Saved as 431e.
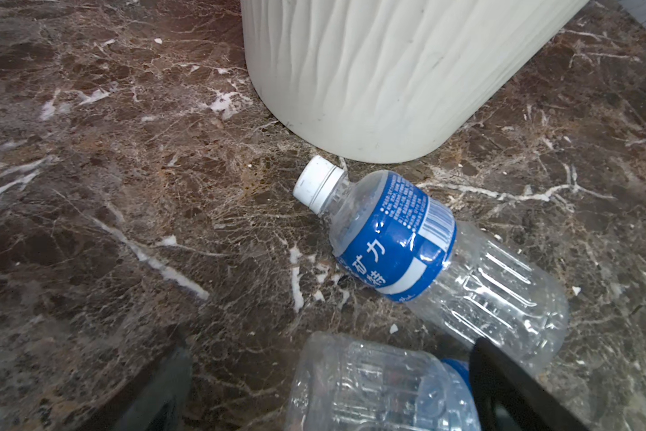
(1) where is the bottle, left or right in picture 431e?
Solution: right
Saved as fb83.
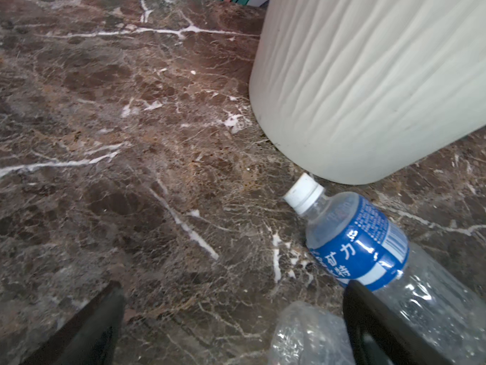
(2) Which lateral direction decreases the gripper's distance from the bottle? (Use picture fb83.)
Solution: right
